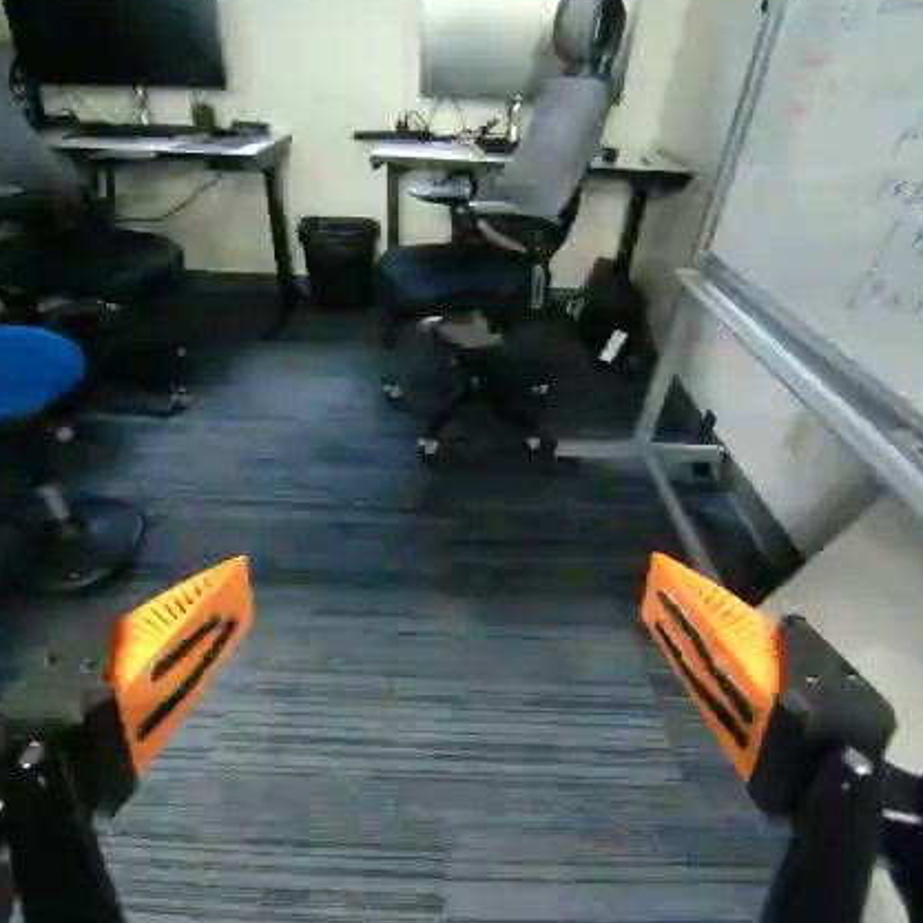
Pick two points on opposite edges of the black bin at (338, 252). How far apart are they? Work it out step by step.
Real size ≈ 40.8 cm
Edge pixels: (338, 218), (338, 308)
Size in pixels = 308 - 218 = 90 px
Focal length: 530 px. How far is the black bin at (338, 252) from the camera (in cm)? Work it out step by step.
Depth = focal length · real size / size in pixels = 530 · 40.8 / 90 = 240.3 cm
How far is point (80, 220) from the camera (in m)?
1.77
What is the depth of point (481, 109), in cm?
228.9
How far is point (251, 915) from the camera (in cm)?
80.9
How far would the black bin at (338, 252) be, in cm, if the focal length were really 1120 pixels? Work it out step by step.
Depth = focal length · real size / size in pixels = 1120 · 40.8 / 90 = 507.7 cm
